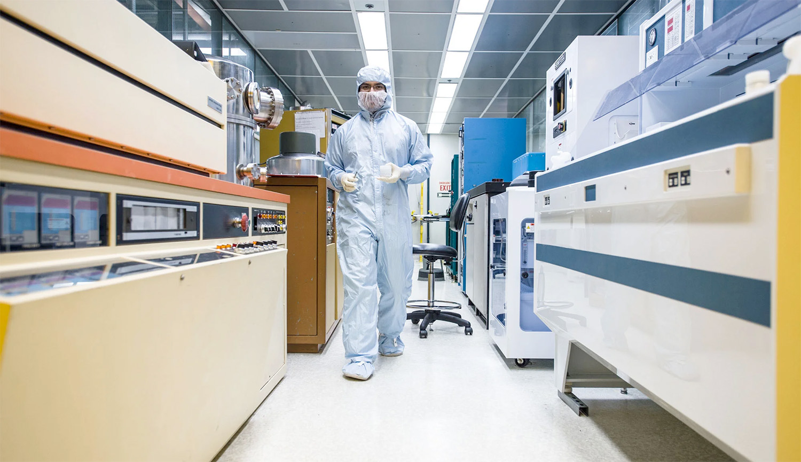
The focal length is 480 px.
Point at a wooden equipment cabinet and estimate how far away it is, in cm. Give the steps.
Pixel: (310, 261)
Endpoints: (305, 177), (315, 351)
Size in the image = √((315 - 305)² + (351 - 177)²) = 174 px
True size ≈ 102.0 cm
Depth = focal length · true size / size in the image = 480 · 102.0 / 174 = 281.4 cm
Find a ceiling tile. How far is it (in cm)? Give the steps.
Pixel: (294, 21)
Endpoints: (232, 17), (355, 24)
Size in the image = √((355 - 232)² + (24 - 17)²) = 123 px
True size ≈ 119.4 cm
Depth = focal length · true size / size in the image = 480 · 119.4 / 123 = 466.0 cm
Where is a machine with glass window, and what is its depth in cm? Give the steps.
Pixel: (516, 279)
Endpoints: (508, 189), (522, 365)
Size in the image = √((522 - 508)² + (365 - 189)²) = 177 px
True size ≈ 93.6 cm
Depth = focal length · true size / size in the image = 480 · 93.6 / 177 = 253.8 cm
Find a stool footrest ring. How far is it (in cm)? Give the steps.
Pixel: (432, 305)
Endpoints: (406, 304), (461, 305)
Size in the image = √((461 - 406)² + (305 - 304)²) = 55 px
True size ≈ 43.8 cm
Depth = focal length · true size / size in the image = 480 · 43.8 / 55 = 382.3 cm
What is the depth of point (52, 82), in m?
1.189
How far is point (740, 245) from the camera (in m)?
1.099
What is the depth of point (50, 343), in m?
1.027
